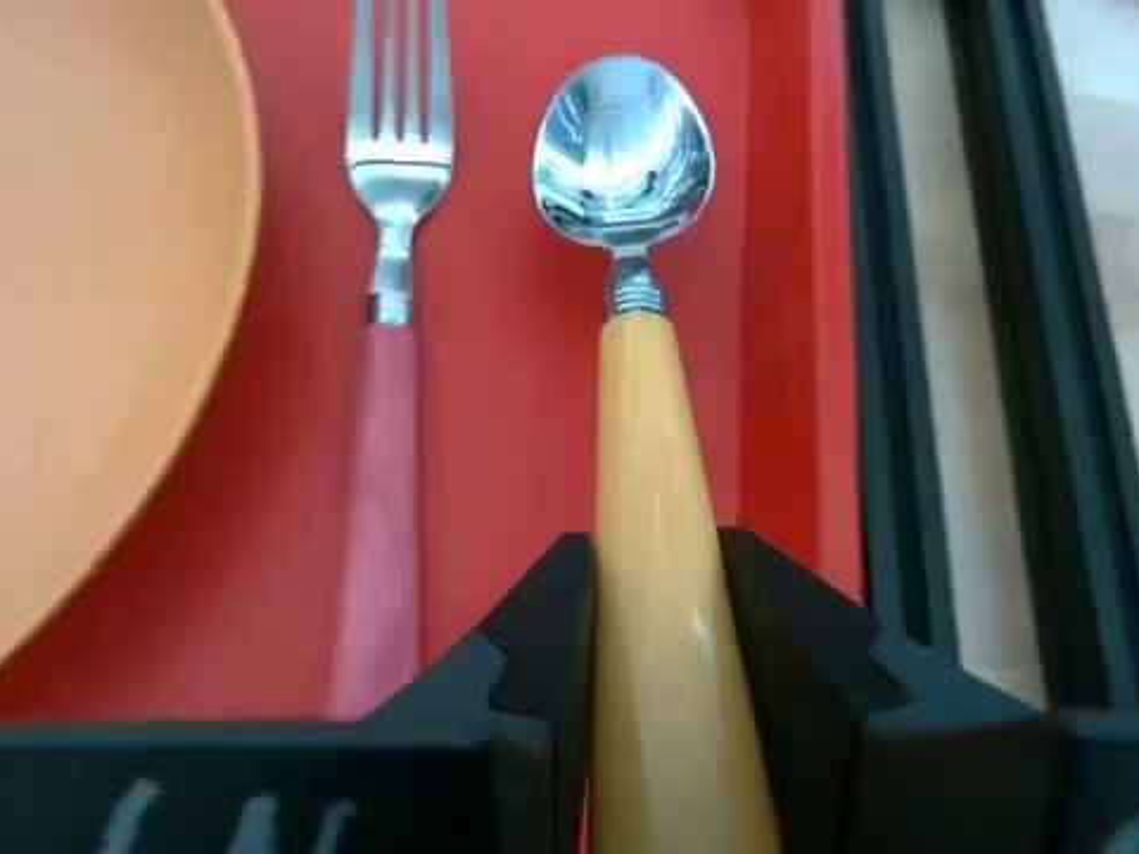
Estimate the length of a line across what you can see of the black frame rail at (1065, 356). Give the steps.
True size ≈ 2.9 cm
Edges: (1000, 370), (1111, 347)
Size in the image = √((1111 - 1000)² + (370 - 347)²) = 113 px
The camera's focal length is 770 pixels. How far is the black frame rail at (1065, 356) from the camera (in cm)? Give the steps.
Depth = focal length × true size / size in the image = 770 × 2.9 / 113 = 19.8 cm
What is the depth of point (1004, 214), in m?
0.215
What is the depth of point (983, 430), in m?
0.195
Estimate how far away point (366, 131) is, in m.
0.198
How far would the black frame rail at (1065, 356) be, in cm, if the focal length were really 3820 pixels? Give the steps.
Depth = focal length × true size / size in the image = 3820 × 2.9 / 113 = 98.0 cm
